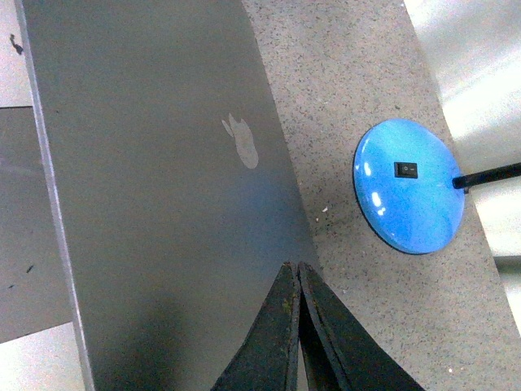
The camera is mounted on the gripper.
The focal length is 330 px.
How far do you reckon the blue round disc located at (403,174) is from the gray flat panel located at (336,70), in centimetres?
approximately 13.0 cm
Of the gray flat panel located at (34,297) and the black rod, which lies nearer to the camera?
the gray flat panel
